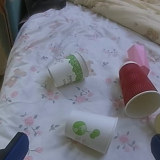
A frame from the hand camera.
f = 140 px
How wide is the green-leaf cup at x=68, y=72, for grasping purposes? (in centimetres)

about 5.9 centimetres

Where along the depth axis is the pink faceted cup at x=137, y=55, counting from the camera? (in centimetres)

about 40.5 centimetres

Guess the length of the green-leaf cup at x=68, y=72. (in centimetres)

about 8.8 centimetres

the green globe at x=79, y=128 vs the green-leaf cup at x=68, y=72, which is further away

the green-leaf cup

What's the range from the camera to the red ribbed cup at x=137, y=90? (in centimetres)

about 27.7 centimetres

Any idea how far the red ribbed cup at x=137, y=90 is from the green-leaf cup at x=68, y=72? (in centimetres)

about 15.7 centimetres

